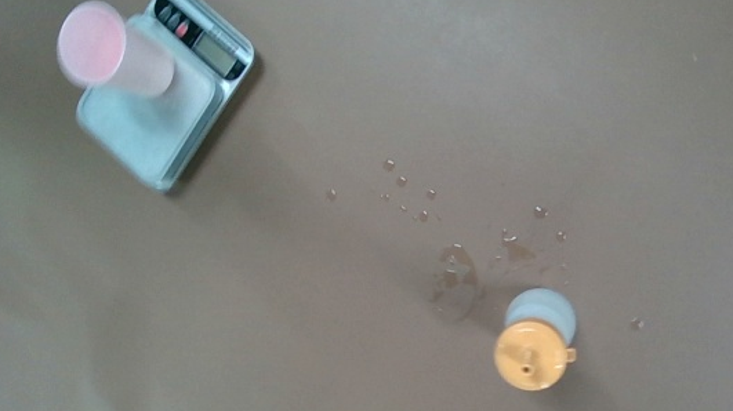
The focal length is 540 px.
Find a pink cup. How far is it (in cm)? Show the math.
Location: (102, 51)
Endpoints: (90, 86), (134, 30)
Size in pixels = sqrt((134 - 90)**2 + (86 - 30)**2) = 71 px
Real size ~ 7.0 cm
Distance from the camera = focal length * real size / size in pixels = 540 * 7.0 / 71 = 53.2 cm
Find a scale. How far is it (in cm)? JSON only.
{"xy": [153, 134], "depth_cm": 60.2}
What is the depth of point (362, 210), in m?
0.588
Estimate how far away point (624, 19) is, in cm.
50.9
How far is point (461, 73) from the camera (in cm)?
55.0
